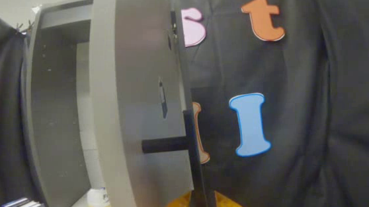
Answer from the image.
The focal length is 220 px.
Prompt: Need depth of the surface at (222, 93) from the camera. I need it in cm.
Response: 88.6 centimetres

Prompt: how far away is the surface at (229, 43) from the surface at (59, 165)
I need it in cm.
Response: 82.5 centimetres

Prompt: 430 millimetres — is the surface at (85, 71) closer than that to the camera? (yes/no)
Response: no

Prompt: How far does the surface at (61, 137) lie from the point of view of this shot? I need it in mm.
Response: 554 millimetres

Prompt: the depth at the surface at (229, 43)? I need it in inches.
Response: 35.0 inches

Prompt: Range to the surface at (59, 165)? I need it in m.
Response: 0.502 metres

